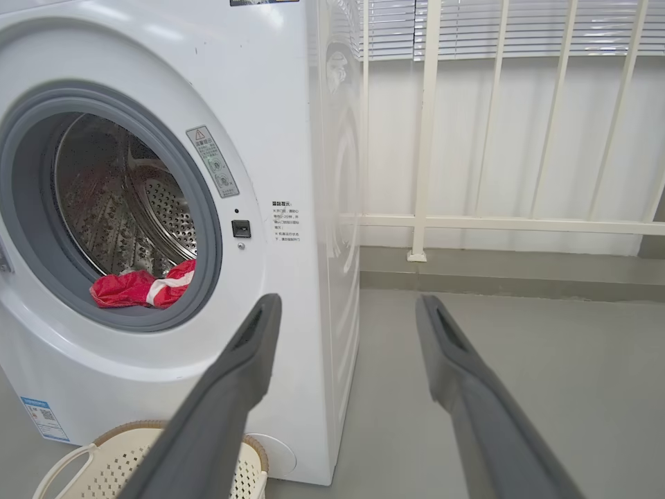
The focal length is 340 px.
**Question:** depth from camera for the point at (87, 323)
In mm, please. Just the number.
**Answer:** 532

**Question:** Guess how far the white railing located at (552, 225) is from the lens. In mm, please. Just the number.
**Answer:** 1240

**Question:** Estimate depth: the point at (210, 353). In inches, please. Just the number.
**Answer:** 20.0

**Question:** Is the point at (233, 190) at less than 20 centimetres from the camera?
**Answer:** no

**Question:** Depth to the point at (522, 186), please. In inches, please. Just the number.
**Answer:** 51.4

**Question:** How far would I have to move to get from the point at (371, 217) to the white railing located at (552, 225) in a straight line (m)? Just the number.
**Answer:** 0.670

